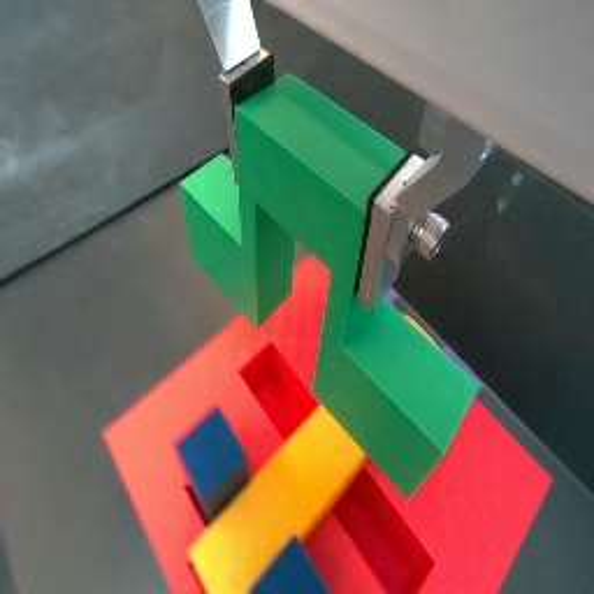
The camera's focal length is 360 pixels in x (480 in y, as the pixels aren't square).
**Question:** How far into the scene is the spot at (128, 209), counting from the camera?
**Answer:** 44.3 centimetres.

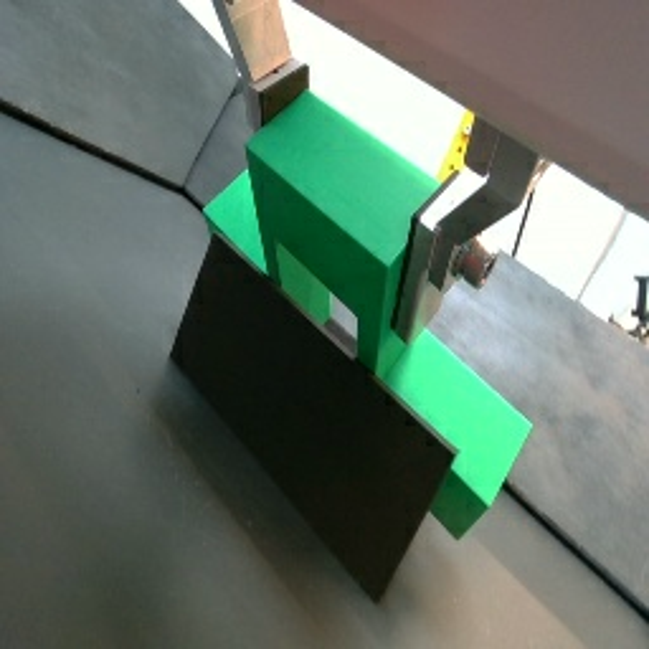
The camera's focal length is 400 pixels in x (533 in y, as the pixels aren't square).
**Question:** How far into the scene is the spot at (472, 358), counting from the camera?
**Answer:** 38.5 centimetres.

